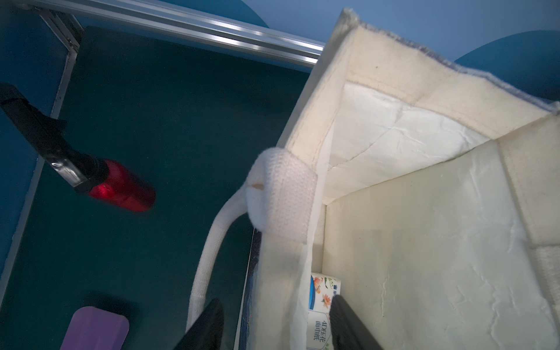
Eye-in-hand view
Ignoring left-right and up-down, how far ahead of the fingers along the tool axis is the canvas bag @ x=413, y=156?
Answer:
About 104 mm.
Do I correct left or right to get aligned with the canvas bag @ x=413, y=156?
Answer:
My answer: right.
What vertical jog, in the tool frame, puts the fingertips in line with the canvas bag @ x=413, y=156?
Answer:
The gripper should go 33 mm up.
